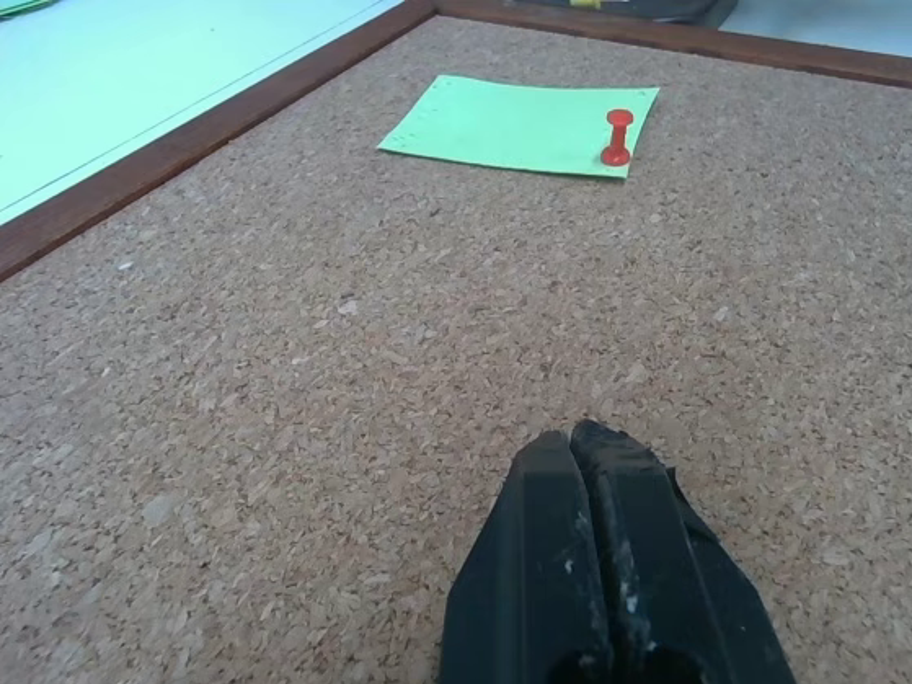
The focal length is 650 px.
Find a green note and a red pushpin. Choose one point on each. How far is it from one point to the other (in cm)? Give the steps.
Green note: at (522, 124), depth ~ 18.9 cm
Red pushpin: at (617, 137), depth ~ 17.1 cm
Offset in the image plane ~ 2.7 cm
Depth offset = 18.9 - 17.1 = 1.8 cm
Total distance = sqrt(offset in the image plane**2 + depth offset**2) = sqrt(2.7**2 + 1.8**2) = 3.2 cm
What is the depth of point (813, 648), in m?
0.089
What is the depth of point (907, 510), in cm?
10.2
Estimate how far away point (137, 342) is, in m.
0.133
